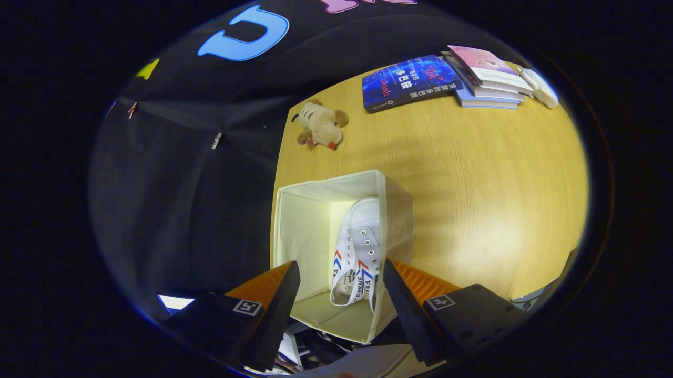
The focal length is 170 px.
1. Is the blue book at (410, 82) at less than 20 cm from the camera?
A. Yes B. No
B
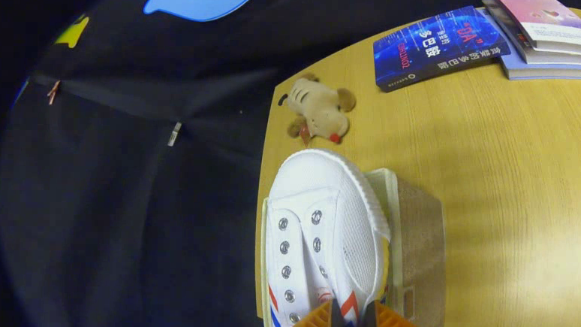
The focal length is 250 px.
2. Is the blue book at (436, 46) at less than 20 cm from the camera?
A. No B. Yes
A
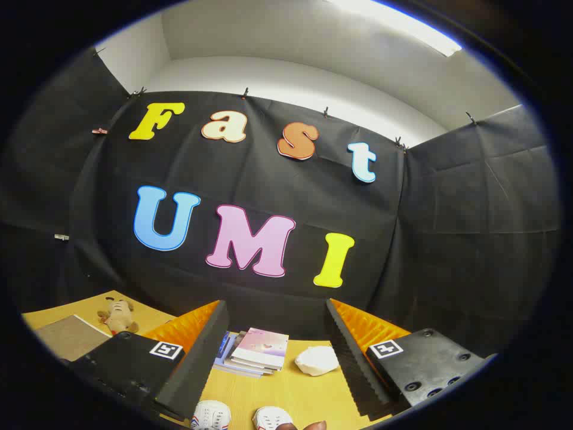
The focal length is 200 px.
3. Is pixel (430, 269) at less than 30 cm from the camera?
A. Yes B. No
B
